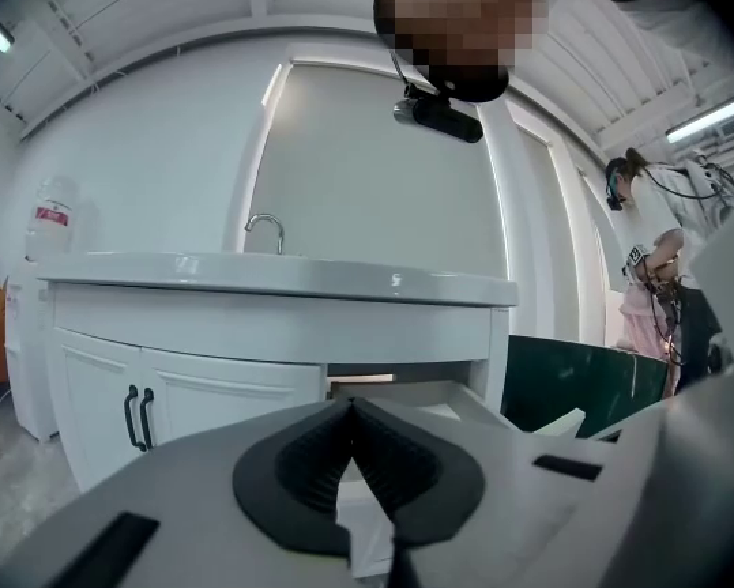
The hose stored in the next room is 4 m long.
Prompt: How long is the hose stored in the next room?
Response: The hose is 4 m long.

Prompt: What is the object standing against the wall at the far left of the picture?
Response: It is a white water dispenser with a large bottle on top.

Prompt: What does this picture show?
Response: A wide-angle view past a black and grey gripper shows a white sink cabinet in a bright room with people nearby.

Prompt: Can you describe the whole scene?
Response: A gripper with dark ridged fingers fills the bottom of the view, facing a white cabinet with a glossy top, a curved metal faucet and black door handles. Someone wearing a head-mounted device leans in from the top with their face pixelated, and another person in a light top and headgear stands on the right. The room has white walls, pale panels behind the sink and fluorescent lights on the ceiling.

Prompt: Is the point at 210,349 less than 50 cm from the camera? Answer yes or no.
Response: yes

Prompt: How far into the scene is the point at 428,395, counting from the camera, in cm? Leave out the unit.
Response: 37.1

